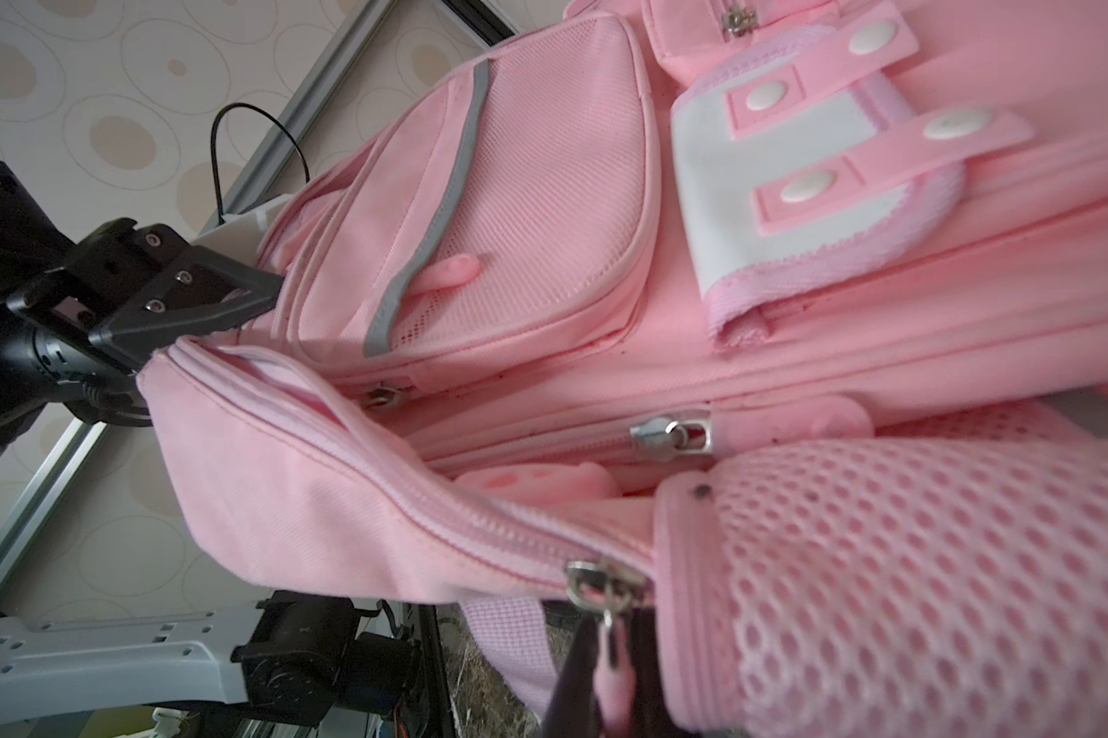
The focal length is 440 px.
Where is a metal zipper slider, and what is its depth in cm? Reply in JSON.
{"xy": [674, 435], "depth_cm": 10.5}
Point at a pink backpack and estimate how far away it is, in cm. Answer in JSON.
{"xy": [709, 232], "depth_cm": 11.6}
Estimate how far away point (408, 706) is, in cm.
41.6
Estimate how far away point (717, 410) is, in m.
0.104
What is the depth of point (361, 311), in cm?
15.6
